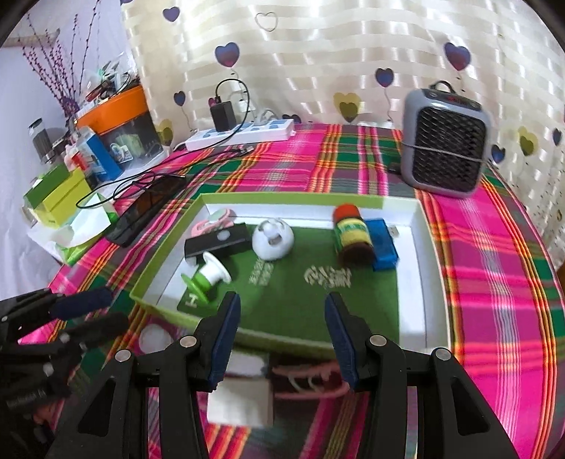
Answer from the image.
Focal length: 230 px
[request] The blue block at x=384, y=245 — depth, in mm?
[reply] 182 mm
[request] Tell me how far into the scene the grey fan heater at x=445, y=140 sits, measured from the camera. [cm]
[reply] 19.5 cm
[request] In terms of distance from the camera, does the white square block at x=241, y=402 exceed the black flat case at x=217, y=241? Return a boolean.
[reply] false
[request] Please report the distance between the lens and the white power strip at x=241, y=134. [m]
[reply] 0.442 m
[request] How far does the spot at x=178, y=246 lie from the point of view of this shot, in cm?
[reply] 21.9 cm
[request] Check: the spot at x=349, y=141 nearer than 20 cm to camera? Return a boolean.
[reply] false
